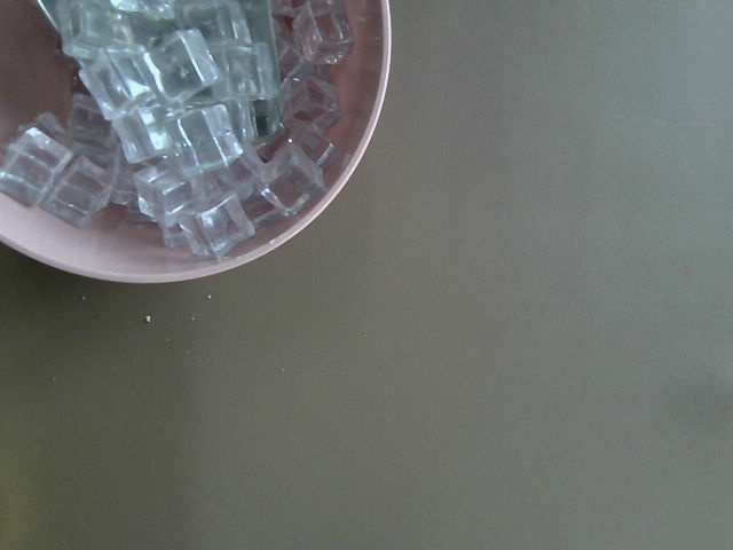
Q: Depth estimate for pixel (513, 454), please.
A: around 346 millimeters
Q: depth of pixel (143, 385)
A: around 316 millimeters
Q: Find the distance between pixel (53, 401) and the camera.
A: around 311 millimeters
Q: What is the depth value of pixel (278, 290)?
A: around 320 millimeters
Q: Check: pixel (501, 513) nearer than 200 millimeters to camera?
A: no
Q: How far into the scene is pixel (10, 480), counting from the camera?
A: around 313 millimeters
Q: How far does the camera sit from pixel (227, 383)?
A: around 322 millimeters
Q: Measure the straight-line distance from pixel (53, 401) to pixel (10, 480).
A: around 55 millimeters
